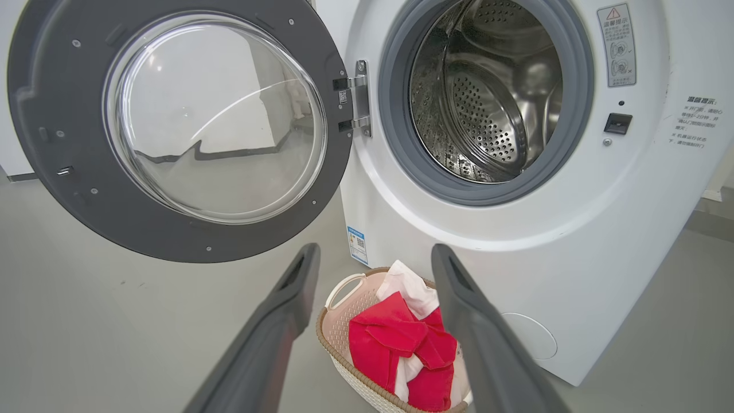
**Which one's nearer, the spot at x=463, y=280 or the spot at x=354, y=30?
Options: the spot at x=463, y=280 | the spot at x=354, y=30**
the spot at x=463, y=280

**depth of the spot at x=432, y=211
Options: 108.1 cm | 58.1 cm | 201.1 cm**
58.1 cm

**Need depth of the spot at x=123, y=191 from the camera.
Options: 60.9 cm | 39.1 cm**
39.1 cm

